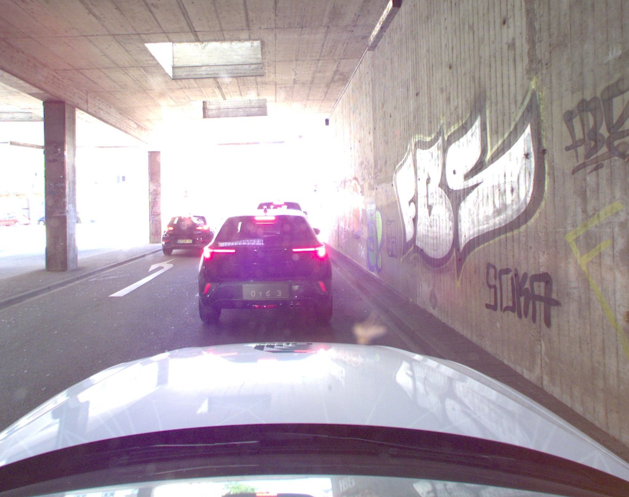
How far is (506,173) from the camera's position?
3.30 metres

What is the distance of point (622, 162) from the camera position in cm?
227

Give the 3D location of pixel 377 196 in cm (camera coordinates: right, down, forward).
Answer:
(123, -105, 727)

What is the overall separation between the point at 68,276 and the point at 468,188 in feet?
26.4

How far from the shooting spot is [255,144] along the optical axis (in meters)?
17.1

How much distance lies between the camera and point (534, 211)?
3.00 meters

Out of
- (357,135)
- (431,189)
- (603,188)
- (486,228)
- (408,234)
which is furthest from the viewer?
(357,135)

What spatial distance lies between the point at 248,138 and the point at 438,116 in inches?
510

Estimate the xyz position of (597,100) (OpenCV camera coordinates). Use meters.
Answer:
(1.76, -0.93, 2.34)

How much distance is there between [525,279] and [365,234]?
523 centimetres

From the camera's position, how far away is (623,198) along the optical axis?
90.3 inches

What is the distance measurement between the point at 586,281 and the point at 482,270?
122 cm

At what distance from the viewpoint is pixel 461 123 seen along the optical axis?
3.97m

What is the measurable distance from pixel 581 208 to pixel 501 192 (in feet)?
2.78

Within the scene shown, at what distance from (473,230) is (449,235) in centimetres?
56

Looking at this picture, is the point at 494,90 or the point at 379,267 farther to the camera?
the point at 379,267

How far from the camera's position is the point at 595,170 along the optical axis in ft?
8.04

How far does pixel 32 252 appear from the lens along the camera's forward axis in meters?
13.4

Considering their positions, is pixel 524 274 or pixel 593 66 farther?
pixel 524 274

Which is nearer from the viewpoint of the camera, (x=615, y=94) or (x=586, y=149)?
(x=615, y=94)

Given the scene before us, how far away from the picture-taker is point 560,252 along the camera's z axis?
280 cm

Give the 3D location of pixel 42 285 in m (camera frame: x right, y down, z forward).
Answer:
(-5.35, 0.71, 6.57)

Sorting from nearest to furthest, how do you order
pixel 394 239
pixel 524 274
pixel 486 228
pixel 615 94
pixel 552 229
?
pixel 615 94
pixel 552 229
pixel 524 274
pixel 486 228
pixel 394 239
